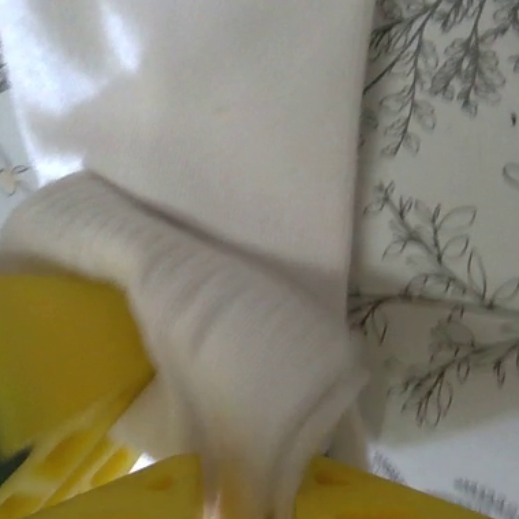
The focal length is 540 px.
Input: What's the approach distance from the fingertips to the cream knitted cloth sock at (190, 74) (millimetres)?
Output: 39 mm
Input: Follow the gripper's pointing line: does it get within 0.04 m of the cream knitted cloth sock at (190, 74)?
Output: no
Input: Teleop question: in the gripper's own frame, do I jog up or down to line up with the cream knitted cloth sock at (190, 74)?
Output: up
